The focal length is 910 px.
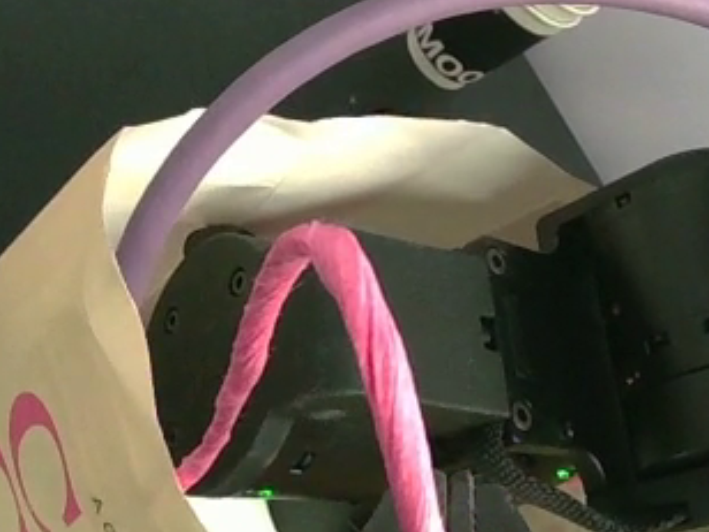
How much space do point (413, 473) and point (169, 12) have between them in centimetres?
51.0

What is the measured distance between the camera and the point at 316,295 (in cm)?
18.3

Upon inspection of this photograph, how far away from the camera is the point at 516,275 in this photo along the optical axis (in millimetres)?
214

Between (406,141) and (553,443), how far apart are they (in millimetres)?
82

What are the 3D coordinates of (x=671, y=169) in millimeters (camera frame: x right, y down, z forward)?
(75, -23, 206)

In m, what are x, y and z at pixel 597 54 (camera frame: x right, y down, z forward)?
(0.215, -0.188, 0.776)

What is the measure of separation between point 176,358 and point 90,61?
1.085 ft

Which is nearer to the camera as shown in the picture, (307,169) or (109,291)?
(109,291)

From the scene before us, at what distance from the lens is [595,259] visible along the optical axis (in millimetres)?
223

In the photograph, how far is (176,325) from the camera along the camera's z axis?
0.706 ft

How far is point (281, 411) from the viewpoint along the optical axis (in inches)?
7.22

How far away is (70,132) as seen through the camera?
474mm

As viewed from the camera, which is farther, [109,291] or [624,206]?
[624,206]

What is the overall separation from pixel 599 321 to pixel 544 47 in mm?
635

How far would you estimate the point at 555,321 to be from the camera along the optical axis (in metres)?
0.22

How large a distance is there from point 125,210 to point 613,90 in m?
0.68

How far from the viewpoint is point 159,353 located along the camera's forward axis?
0.716 feet

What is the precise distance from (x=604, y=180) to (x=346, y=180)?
0.64 meters

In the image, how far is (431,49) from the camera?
65.0cm

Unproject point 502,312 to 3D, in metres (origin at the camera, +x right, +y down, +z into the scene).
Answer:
(0.034, 0.010, 0.206)
